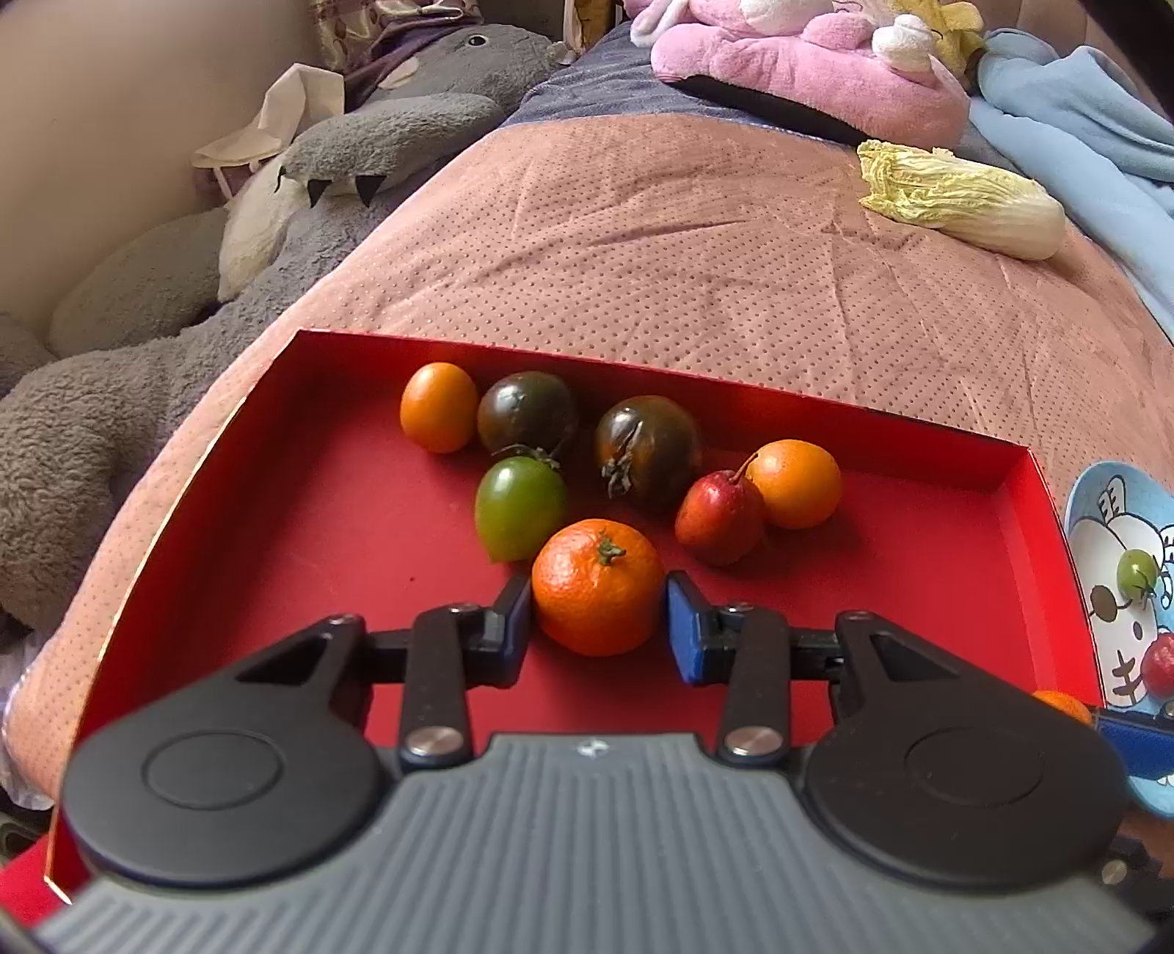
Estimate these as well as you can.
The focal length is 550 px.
In this image, the depth of the pink quilt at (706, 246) is roughly 307 mm.
A gripper closing on the green tomato at (519, 508) needs an opening of about 29 mm.
Measured across, the small red fruit at (723, 511) comes to 31 mm.
A straight line from the red tray at (312, 511) to the small red fruit at (723, 511) would be 147 mm long.
